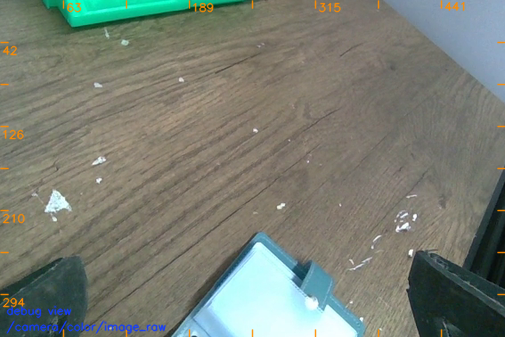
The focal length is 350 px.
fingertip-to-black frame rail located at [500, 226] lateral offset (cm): right by 28
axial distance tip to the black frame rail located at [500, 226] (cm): 24
